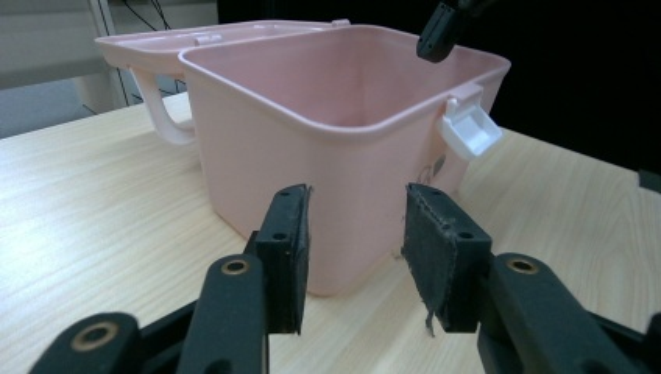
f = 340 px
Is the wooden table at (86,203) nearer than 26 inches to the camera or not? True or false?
true

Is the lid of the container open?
Yes, the lid of the container is open.

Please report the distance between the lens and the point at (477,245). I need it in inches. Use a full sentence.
The point at (477,245) is at a depth of 2.9 inches.

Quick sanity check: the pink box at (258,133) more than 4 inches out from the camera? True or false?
true

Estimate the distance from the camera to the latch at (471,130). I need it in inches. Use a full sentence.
The camera's distance to the latch at (471,130) comes out to 8.3 inches.

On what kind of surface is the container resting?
The container is resting on a light-coloured surface with a wood-grain appearance.

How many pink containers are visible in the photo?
One pink container.

